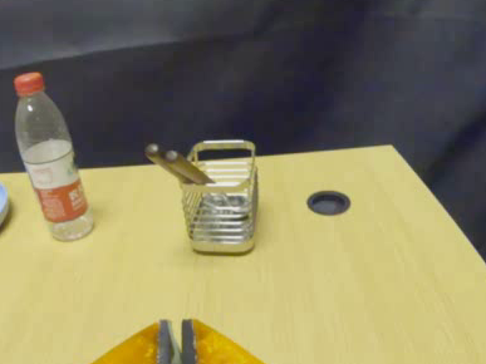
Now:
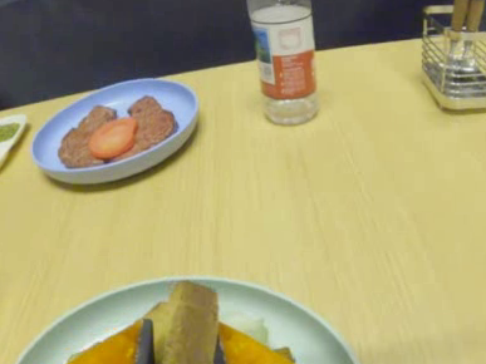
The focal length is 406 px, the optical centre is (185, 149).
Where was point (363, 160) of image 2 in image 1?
[85, 282]
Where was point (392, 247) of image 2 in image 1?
[46, 358]
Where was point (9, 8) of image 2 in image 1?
out of view
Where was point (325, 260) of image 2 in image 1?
[0, 352]
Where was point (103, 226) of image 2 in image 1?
out of view
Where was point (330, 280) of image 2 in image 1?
out of view
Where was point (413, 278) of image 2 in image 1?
out of view
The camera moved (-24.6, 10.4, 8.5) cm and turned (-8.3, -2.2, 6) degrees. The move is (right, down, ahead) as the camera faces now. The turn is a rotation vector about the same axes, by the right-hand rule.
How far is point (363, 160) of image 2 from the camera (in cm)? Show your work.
Match in image 1: (85, 282)
Lens distortion: too large to triangulate
Depth by eye ≈ 35.4 cm
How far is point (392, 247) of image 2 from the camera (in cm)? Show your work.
Match in image 1: (46, 358)
Lens distortion: too large to triangulate
Depth by eye ≈ 26.1 cm
